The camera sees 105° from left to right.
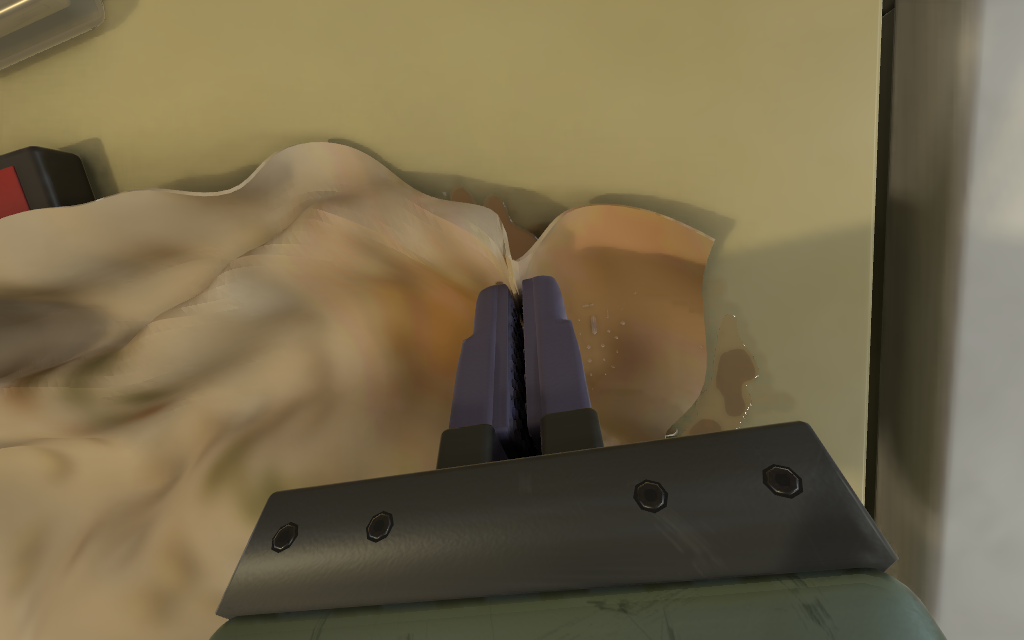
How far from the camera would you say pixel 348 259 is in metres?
0.12

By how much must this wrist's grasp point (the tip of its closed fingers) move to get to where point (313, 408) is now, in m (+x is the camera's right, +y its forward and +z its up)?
(-0.078, 0.013, -0.031)

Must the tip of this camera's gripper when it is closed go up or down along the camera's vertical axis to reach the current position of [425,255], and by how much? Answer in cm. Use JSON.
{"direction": "up", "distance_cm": 2.1}

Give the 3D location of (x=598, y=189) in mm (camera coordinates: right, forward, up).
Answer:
(29, 133, 44)

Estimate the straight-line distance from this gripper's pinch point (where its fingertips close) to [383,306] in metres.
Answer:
0.06

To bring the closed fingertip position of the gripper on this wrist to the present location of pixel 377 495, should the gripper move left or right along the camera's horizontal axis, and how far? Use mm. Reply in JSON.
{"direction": "left", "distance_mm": 29}

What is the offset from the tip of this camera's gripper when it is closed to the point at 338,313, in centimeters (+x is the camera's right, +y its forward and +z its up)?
(-7.1, 1.6, 0.4)

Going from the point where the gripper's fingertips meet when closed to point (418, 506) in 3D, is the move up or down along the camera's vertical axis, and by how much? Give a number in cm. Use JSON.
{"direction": "down", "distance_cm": 2.9}

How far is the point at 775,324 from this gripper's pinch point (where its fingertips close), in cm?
8.5

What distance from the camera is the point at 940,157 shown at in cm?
12.5

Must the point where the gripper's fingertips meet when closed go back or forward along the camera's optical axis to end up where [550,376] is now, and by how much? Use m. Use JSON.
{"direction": "back", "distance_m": 0.045}

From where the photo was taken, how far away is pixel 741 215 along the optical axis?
129 mm

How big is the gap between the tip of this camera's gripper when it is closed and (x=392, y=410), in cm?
5.5

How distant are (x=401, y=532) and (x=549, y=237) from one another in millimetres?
94

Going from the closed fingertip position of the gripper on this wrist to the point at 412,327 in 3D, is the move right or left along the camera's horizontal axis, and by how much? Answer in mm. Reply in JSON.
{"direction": "left", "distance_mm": 43}

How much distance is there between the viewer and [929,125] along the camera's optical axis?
128mm

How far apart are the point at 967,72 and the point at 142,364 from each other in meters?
0.27

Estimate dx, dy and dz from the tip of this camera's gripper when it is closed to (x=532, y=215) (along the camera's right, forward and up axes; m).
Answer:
(0.002, 0.006, 0.038)

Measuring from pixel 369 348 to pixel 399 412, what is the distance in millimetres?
30

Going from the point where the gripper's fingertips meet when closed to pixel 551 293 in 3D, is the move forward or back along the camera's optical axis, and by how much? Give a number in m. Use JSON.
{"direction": "back", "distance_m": 0.022}
